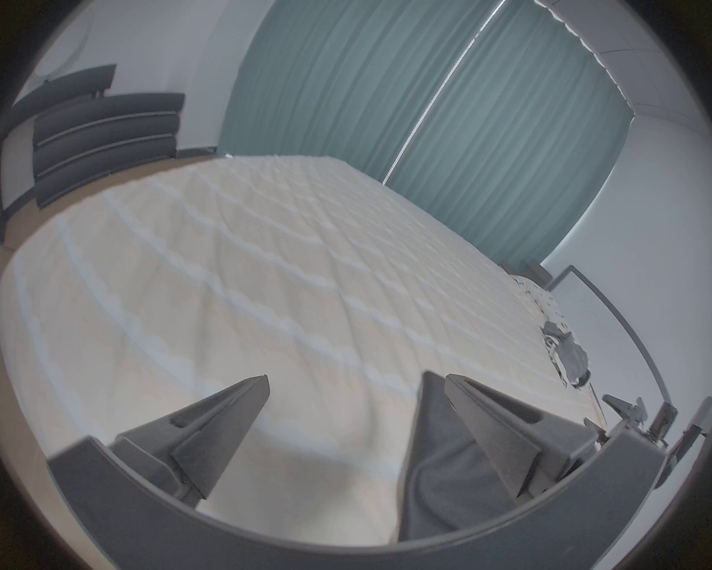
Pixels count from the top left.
Next: depth of the spot at (398,183) minus depth of the spot at (332,325). Reply in plain English. Answer: 48.0 in behind.
Next: depth of the spot at (432,318) minus depth of the spot at (315,387). Reply in plain English. Answer: 5.9 in behind.
Next: depth of the spot at (280,149) minus depth of the spot at (309,192). Reply in plain English. Answer: 39.1 in behind.
For this image, determine the depth of the spot at (306,201). Reply in plain English. Answer: That's 14.2 in.
Measure the straight-line distance from the spot at (398,183) to the spot at (315,387). Reply in plain English. Answer: My estimate is 62.6 in.
